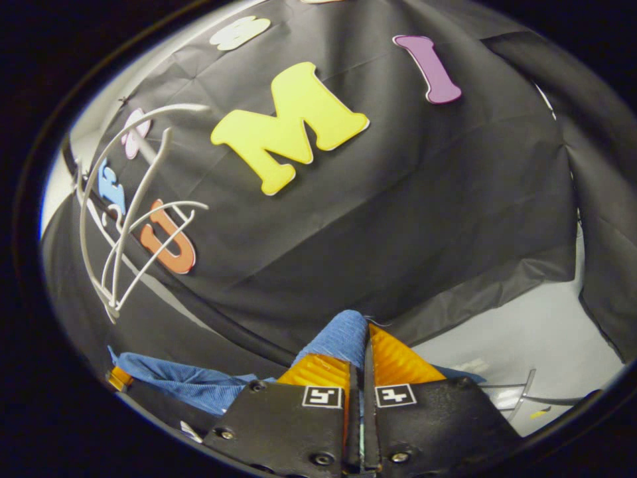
the surface at 380,99 camera distance = 39 cm
viewer distance to the surface at 342,115 = 42 cm
the surface at 448,159 observed depth = 47 cm
the surface at 436,305 ↔ the surface at 425,95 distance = 103 cm
farther target (the surface at 436,305, the surface at 365,143) = The surface at 436,305
farther one between the surface at 425,95 and the surface at 250,260 = The surface at 250,260
real distance the surface at 365,143 to the surface at 448,159 = 25 cm
range the surface at 250,260 to the surface at 380,99 = 66 cm
